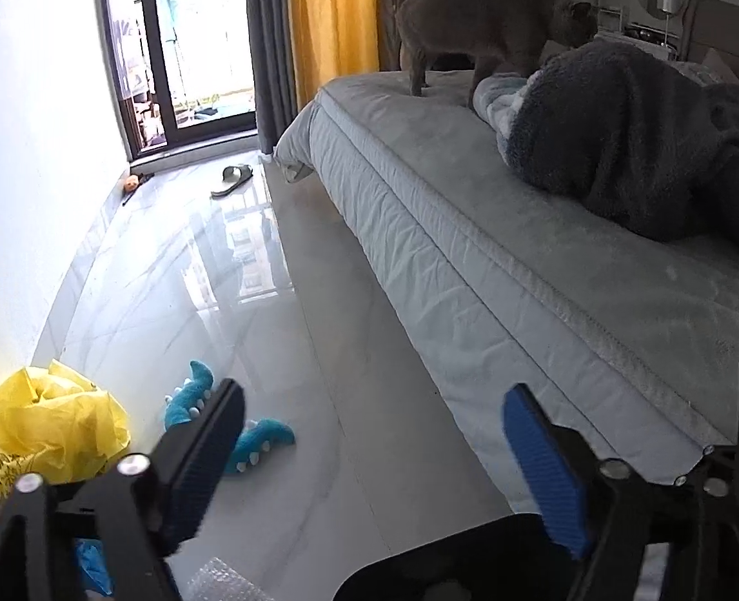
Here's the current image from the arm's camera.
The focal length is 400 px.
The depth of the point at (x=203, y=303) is 0.975 m.
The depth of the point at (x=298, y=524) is 0.553 m.
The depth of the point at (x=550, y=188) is 0.409 m.
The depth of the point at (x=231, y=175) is 1.544 m.
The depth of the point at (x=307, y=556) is 0.510 m.
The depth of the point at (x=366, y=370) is 0.792 m.
